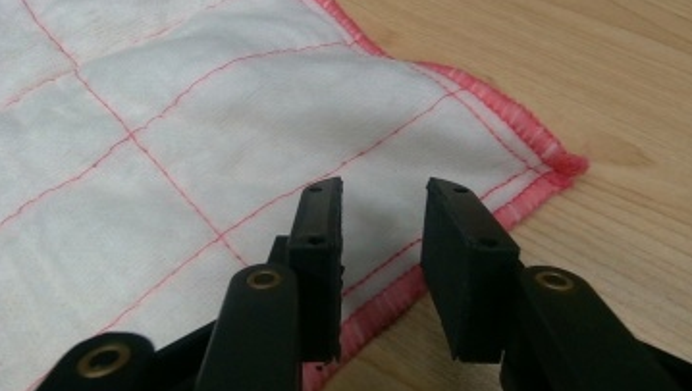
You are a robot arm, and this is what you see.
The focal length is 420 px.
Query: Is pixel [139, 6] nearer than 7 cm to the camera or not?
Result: Nope
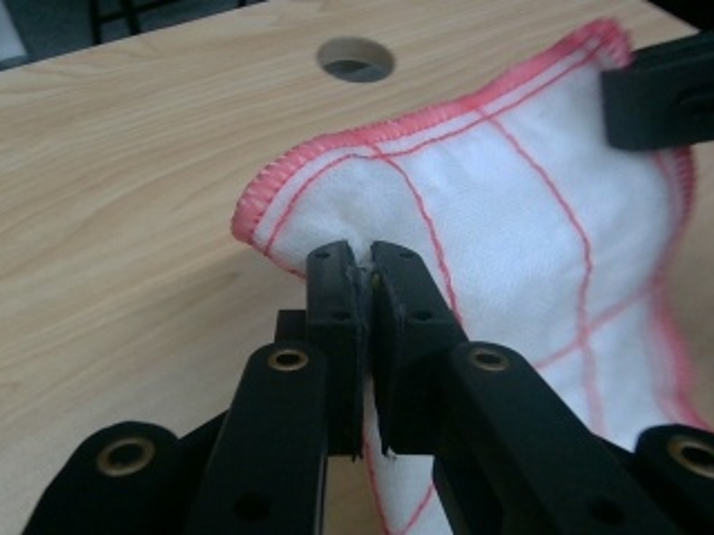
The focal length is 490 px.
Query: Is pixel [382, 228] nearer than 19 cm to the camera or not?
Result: Yep
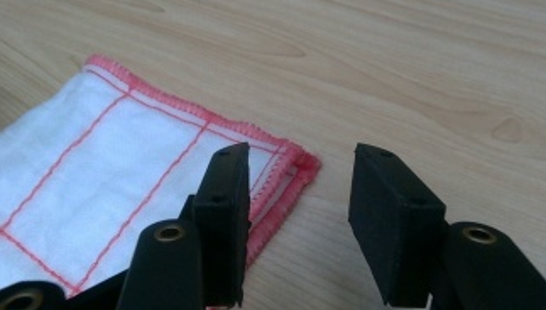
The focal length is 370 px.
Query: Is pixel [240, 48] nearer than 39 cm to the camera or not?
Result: Yep
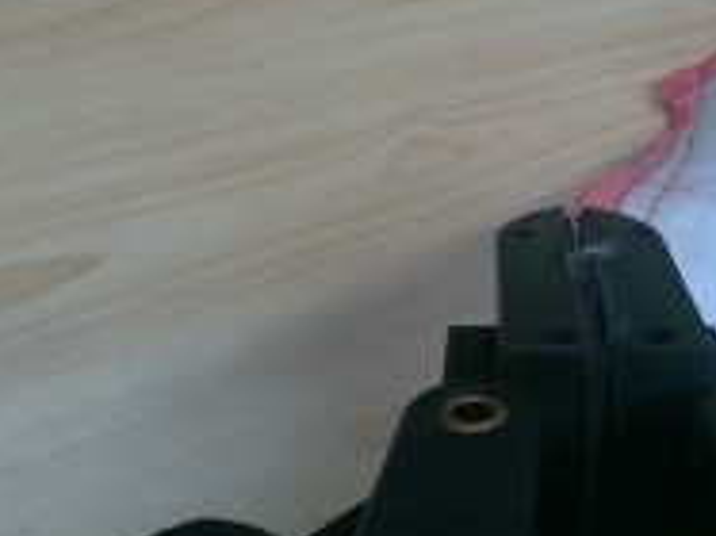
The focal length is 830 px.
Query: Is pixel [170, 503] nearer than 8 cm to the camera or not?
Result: Nope
